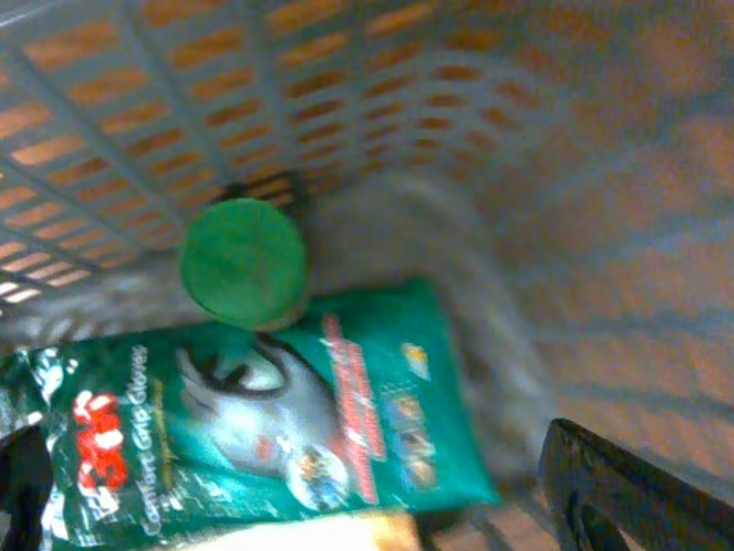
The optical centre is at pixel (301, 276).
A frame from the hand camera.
Estimate the position of the green packet with respect to the gripper's fingertips: three numbers x, y, z in mm, camera axes x right, y down, z forward.
(-46, 57, 203)
Along the camera's axes (x right, y down, z forward), how many mm is the green-lidded jar from the gripper's fingertips in x, in y, and in z? Make each value positive if it lies on that axis's positive side of the fingertips.
(-27, -43, 161)
